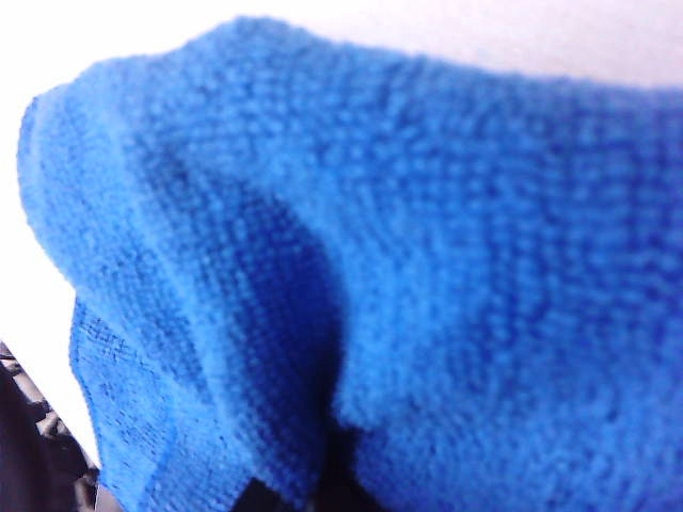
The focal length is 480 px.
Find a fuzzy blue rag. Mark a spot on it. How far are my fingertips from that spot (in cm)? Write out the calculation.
Where the fingertips would meet: pixel (302, 443), depth: about 9.6 cm
Fuzzy blue rag: pixel (427, 267), depth: about 6.7 cm
Ahead = object depth - fingertip depth = 6.7 - 9.6 = -2.9 cm
Right of the fingertips: about 2.0 cm
Down from the fingertips: about -3.5 cm
Distance = sqrt(ahead^2 + right^2 + down^2) = sqrt((-2.9)^2 + 2.0^2 + (-3.5)^2) = 5.0 cm
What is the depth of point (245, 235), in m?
0.075
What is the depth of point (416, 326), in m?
0.069
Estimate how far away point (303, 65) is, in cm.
6.7
